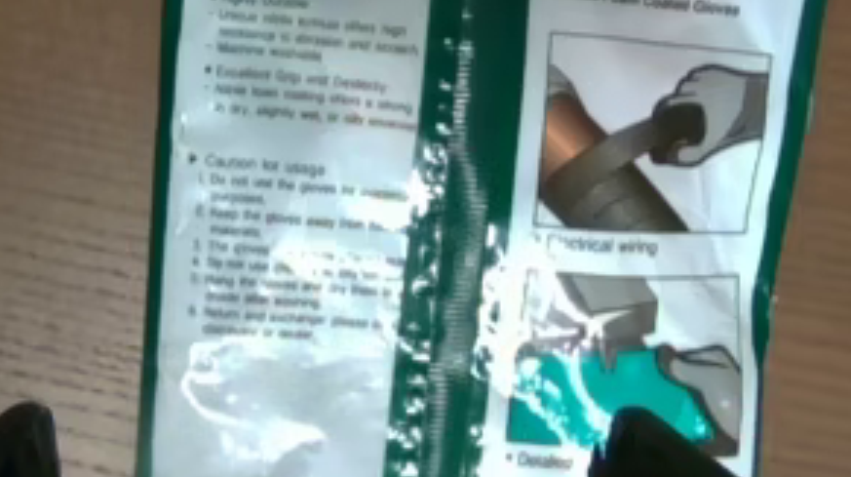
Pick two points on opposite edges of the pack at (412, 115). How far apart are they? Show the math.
Real size ≈ 13.5 cm
Edge pixels: (160, 100), (800, 140)
Size in the image = sqrt((800 - 160)^2 + (140 - 100)^2) = 641 px
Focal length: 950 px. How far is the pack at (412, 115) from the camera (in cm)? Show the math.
Depth = focal length * real size / size in the image = 950 * 13.5 / 641 = 20.0 cm
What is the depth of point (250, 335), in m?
0.20
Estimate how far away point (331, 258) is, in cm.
19.5
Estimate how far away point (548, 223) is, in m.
0.19
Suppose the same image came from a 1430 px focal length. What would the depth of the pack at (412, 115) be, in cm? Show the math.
Depth = focal length * real size / size in the image = 1430 * 13.5 / 641 = 30.1 cm
